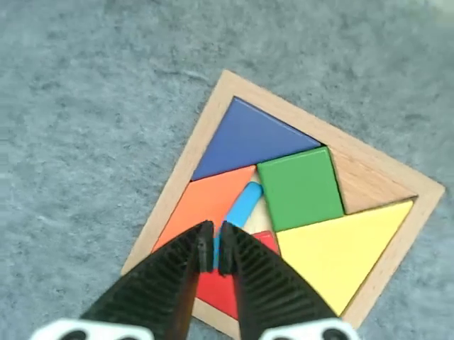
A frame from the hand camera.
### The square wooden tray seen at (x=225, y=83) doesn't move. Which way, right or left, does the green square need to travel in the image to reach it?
left

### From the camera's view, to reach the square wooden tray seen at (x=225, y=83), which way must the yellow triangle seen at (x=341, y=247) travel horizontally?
left

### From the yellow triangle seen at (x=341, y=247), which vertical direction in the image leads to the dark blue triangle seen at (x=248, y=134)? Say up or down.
up

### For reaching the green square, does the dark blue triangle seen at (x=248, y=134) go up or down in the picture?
down

